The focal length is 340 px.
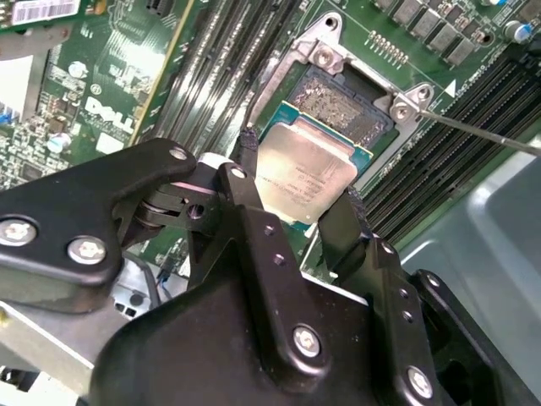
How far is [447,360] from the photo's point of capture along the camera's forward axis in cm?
9.4

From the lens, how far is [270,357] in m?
0.06

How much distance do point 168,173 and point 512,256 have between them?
0.513ft

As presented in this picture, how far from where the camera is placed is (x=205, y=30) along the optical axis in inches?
5.84

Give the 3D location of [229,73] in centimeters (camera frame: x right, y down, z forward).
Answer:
(-1.9, -6.1, 15.9)

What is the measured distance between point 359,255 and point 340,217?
2.5cm

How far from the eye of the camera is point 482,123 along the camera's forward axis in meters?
0.17

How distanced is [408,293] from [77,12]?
15.2cm

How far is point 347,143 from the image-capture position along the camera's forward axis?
143 mm

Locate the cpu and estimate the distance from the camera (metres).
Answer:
(313, 174), 0.143 metres

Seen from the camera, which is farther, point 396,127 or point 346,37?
point 396,127

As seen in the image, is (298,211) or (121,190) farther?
(298,211)

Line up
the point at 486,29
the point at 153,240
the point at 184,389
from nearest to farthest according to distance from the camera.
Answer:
the point at 184,389 < the point at 486,29 < the point at 153,240

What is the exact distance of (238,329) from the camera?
0.07 meters

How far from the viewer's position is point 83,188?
0.07 metres

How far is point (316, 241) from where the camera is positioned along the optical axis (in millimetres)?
215

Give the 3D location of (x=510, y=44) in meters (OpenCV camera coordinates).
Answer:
(0.107, -0.069, 0.147)
